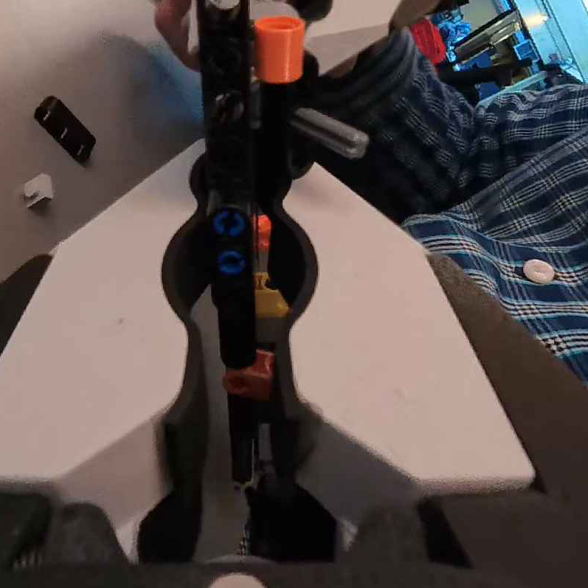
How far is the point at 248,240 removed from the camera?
110mm

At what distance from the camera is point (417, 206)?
0.405m

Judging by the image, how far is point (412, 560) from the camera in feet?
0.204

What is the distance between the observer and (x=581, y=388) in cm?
7.9

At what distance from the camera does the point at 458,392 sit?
0.254 feet

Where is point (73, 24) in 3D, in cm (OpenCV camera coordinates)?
(-9.1, -11.2, 22.2)

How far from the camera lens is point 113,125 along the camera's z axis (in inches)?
8.77

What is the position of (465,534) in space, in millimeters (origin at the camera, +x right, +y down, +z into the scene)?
(16, 22, 65)

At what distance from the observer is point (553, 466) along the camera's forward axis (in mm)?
71

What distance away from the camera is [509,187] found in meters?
0.335

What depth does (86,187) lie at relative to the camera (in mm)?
196

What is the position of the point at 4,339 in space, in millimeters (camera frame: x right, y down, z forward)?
(-39, 5, 78)
